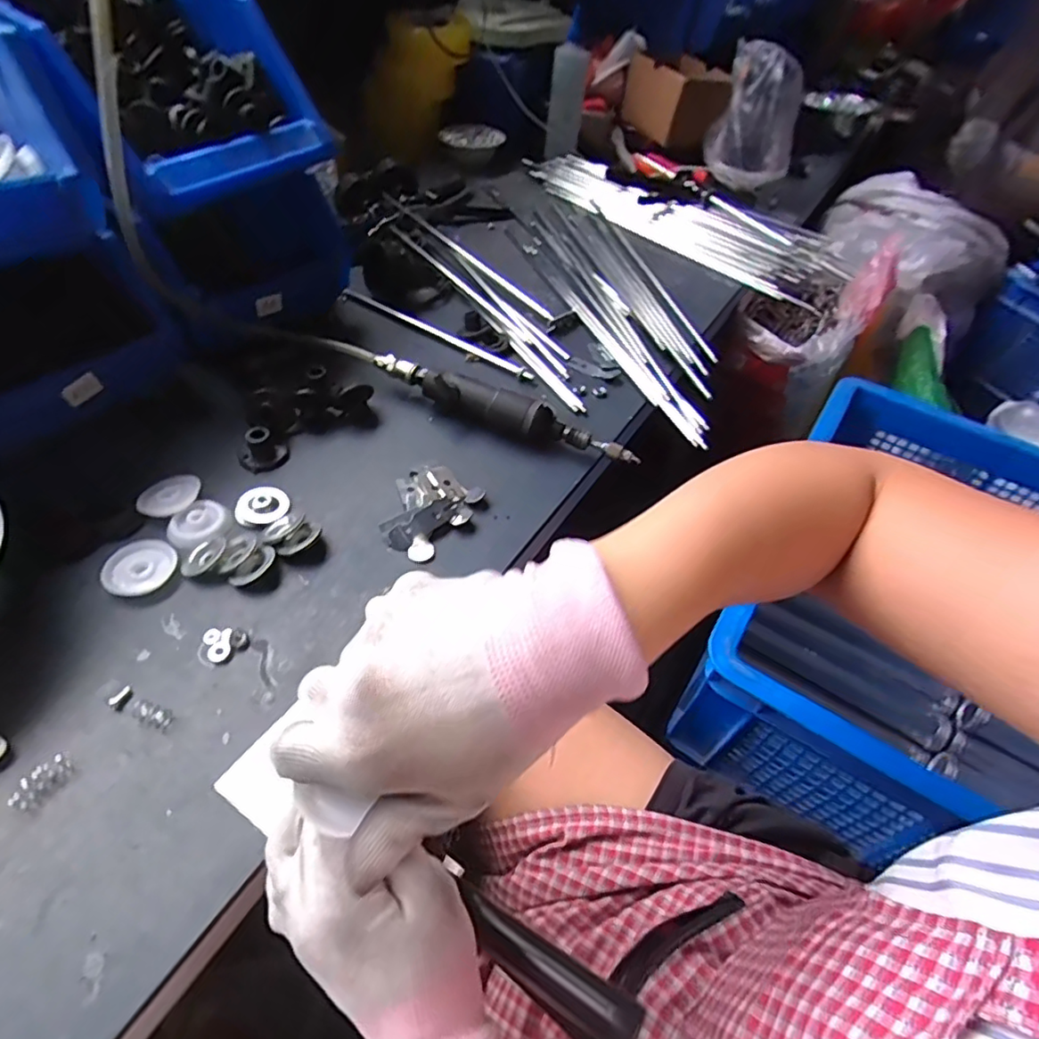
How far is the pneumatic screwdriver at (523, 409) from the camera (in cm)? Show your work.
Opposite edges: (376, 367), (633, 453)
Actual span across the line of sight ≈ 26.8 cm
Apparent span = √((633 - 376)² + (453 - 367)²) = 271 px
Focal length ≈ 580 px
Distance from the camera = focal length × actual span / apparent span = 580 × 26.8 / 271 = 57.4 cm
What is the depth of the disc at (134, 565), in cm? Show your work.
Opposite edges: (101, 568), (177, 568)
Actual span across the line of sight ≈ 5.8 cm
Apparent span = 177 - 101 = 76 px
Distance from the camera = focal length × actual span / apparent span = 580 × 5.8 / 76 = 44.3 cm
